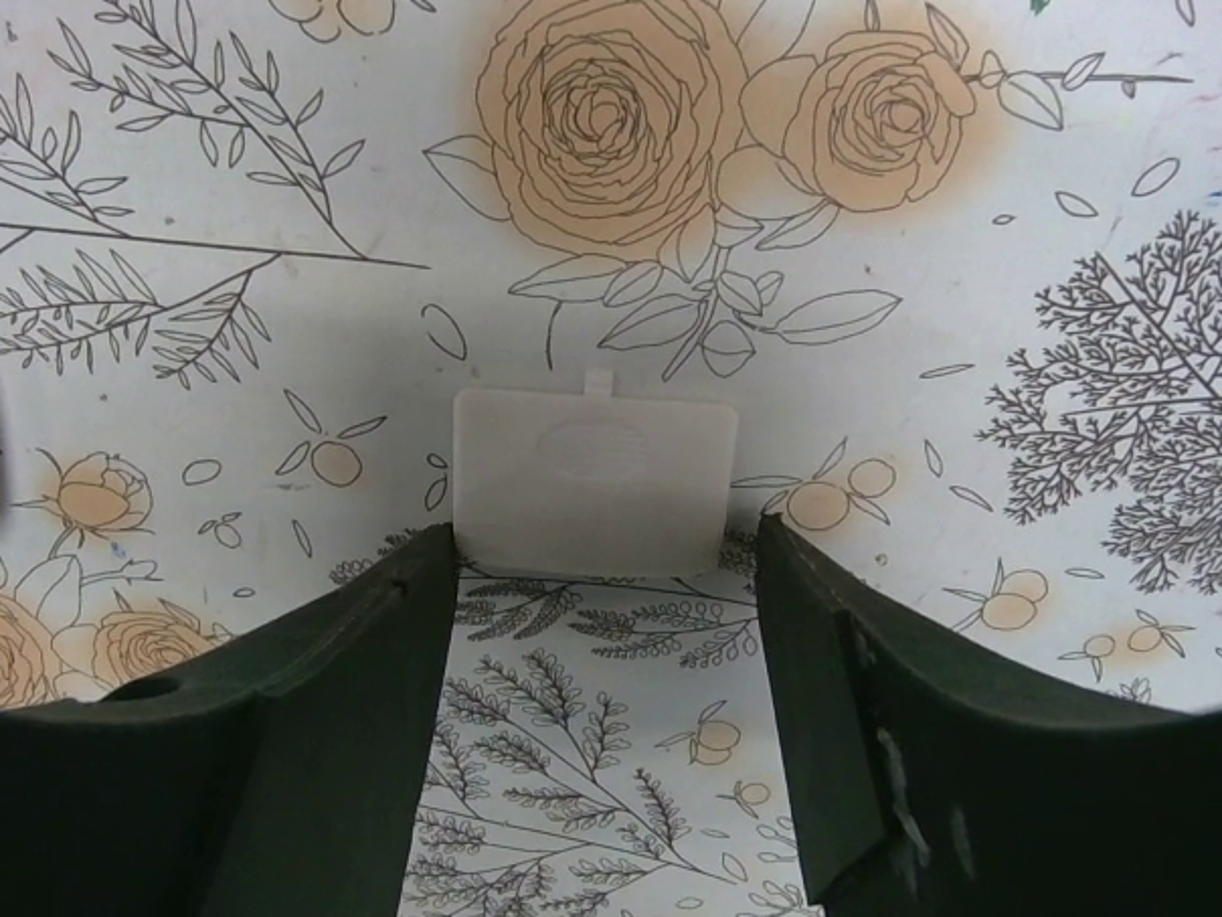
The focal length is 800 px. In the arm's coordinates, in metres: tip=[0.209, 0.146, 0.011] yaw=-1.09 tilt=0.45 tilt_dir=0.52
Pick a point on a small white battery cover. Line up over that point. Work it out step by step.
Small white battery cover: pixel (593, 482)
Where the gripper would land: (606, 542)
Gap right in the image ≈ -0.003 m
Gap up in the image ≈ 0.014 m
Image right, in the arm's axes = (cos(yaw), sin(yaw)) = (cos(-1.09), sin(-1.09)) = (0.462, -0.887)
Image up, in the arm's axes = (-sin(yaw), cos(yaw)) = (0.887, 0.462)
Move = gap right × image right + gap up × image up = -0.003 × (0.462, -0.887) + 0.014 × (0.887, 0.462) = (0.011, 0.009) m
Goal = tip + move = (0.209, 0.146) + (0.011, 0.009) = (0.220, 0.155) m
Length of the move = √(0.011² + 0.009²) = 0.014 m
Lined up before the move (within 0.02 m)? 0.014 < 0.02, so yes
